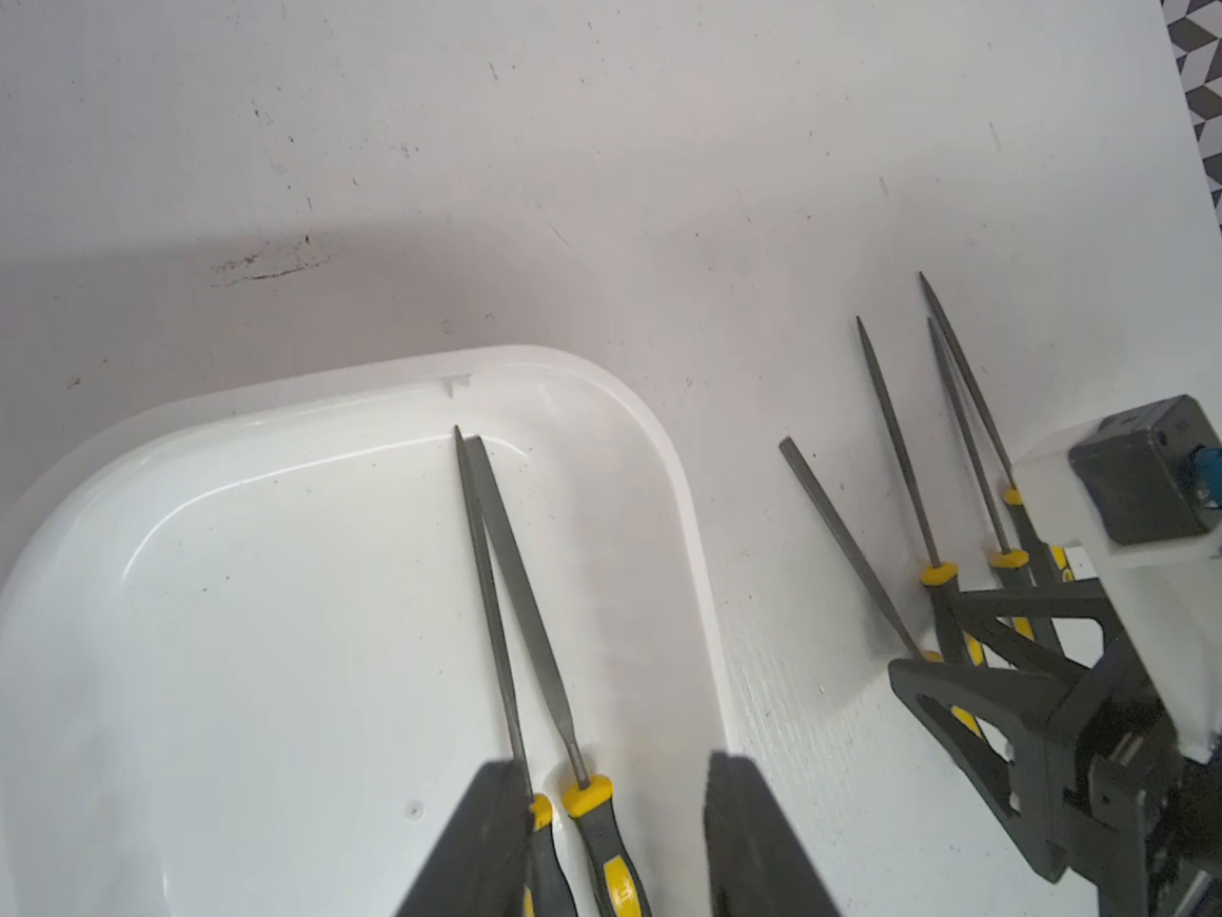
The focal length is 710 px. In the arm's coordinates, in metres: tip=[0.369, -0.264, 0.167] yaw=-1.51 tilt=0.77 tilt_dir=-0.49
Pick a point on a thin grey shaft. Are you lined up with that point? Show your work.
Thin grey shaft: at (476, 450)
Going straight down, the gripper lands at: (345, 598)
Gap right in the picture ≈ 0.044 m
Gap up in the picture ≈ 0.045 m
Picture right, in the arm's axes = (cos(yaw), sin(yaw)) = (cos(-1.51), sin(-1.51)) = (0.061, -0.998)
Picture up, in the arm's axes = (-sin(yaw), cos(yaw)) = (0.998, 0.061)
Move = gap right * picture right + gap up * picture up = 0.044 * (0.061, -0.998) + 0.045 * (0.998, 0.061) = (0.048, -0.041) m
New position = tip + move = (0.369, -0.264) + (0.048, -0.041) = (0.417, -0.305) m
Length of the move = sqrt(0.048^2 + (-0.041)^2) = 0.063 m
Lined up (within 0.02 m)? 0.063 >= 0.02, so no
